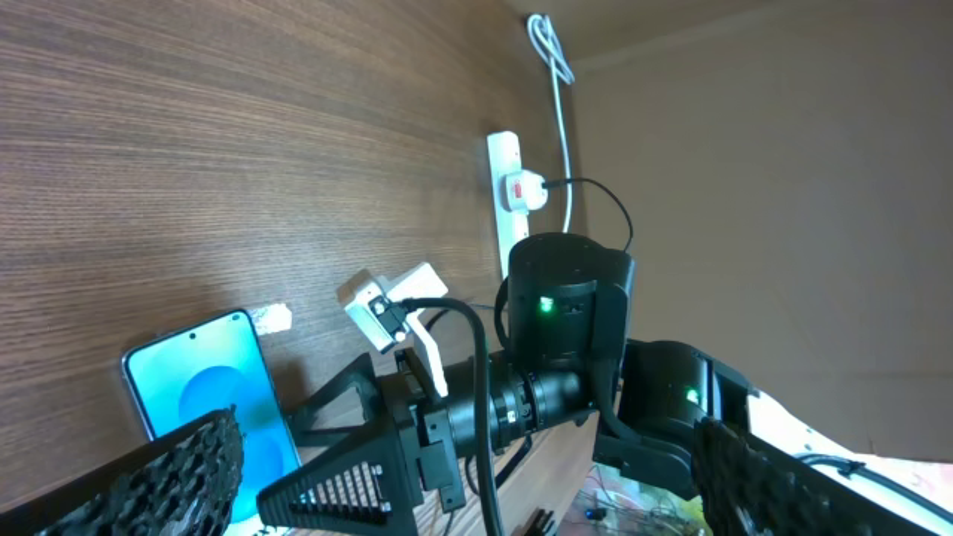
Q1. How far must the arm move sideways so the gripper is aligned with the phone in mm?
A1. Around 153 millimeters left.

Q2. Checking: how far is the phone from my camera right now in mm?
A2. Maybe 264 millimeters.

